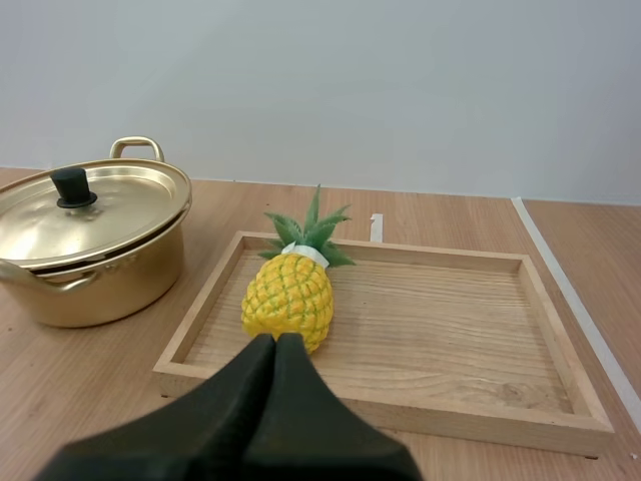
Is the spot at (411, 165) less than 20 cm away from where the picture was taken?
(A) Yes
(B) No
B

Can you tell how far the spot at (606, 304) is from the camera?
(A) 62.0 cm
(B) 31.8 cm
B

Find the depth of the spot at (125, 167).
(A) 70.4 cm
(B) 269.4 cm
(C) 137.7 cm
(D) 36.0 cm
D

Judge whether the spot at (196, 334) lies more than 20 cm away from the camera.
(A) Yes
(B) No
A

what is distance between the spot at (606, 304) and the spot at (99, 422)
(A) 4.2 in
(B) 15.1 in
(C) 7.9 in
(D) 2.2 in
B

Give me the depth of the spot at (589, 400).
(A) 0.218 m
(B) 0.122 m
A

